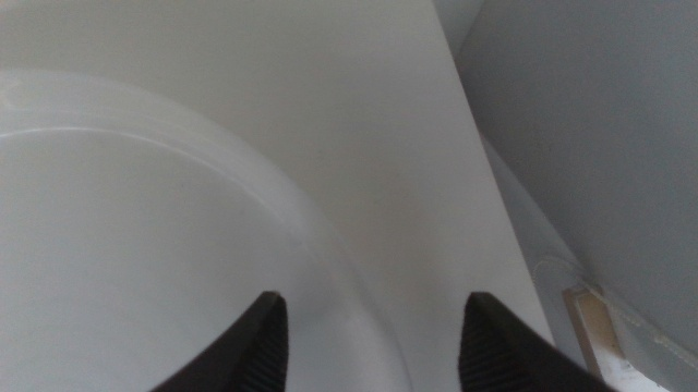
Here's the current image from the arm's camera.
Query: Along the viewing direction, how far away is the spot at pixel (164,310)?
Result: 5.5 in
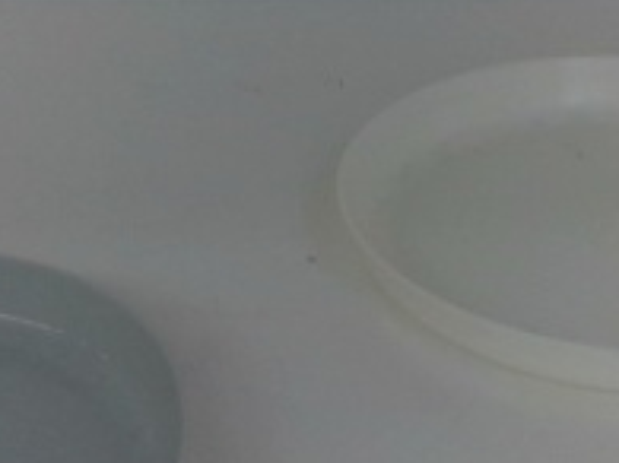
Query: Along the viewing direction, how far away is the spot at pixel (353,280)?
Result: 17.3 in
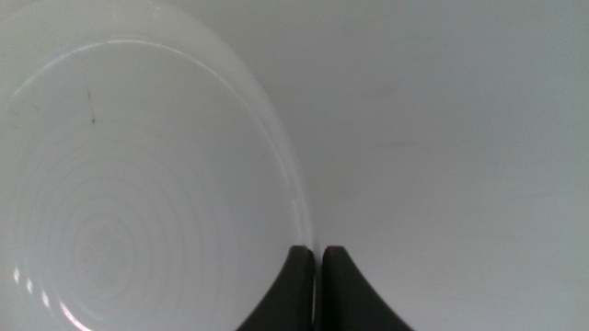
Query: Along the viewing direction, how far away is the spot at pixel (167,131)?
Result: 6.0 in
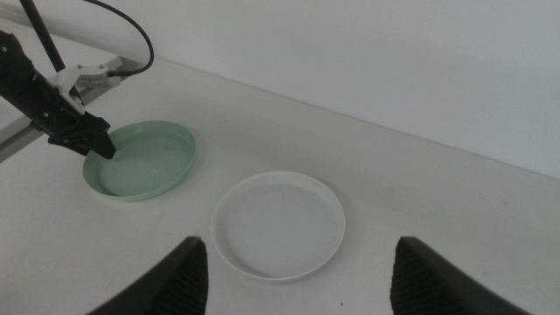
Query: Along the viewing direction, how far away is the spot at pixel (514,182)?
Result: 23.2 in
